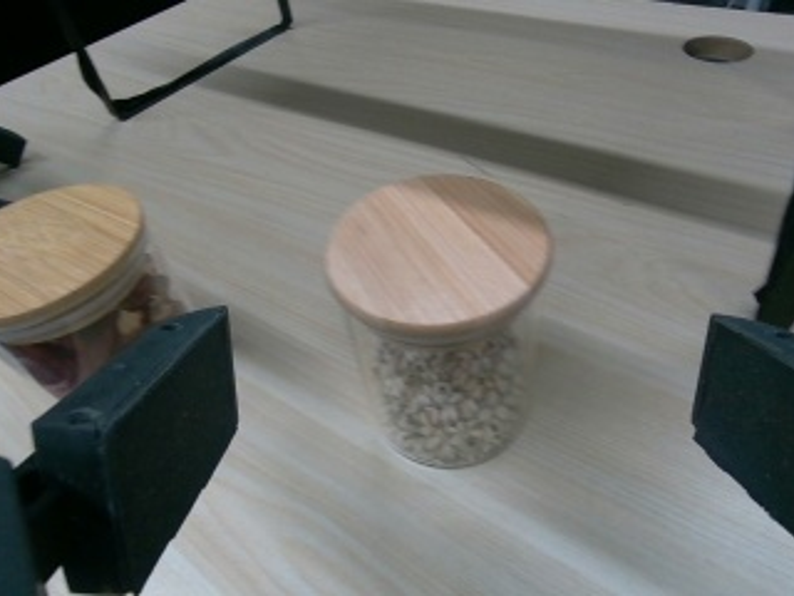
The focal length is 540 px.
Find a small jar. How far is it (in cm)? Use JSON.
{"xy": [48, 279], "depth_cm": 16.2}
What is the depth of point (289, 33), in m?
0.514
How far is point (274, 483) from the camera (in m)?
0.203
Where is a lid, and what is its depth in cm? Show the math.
Pixel: (442, 244)
Edges: (330, 284), (547, 229)
Size in the image = √((547 − 330)² + (284 − 229)²) = 224 px
True size ≈ 6.4 cm
Distance from the camera = focal length × true size / size in the image = 540 × 6.4 / 224 = 15.4 cm
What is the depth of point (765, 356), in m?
0.079
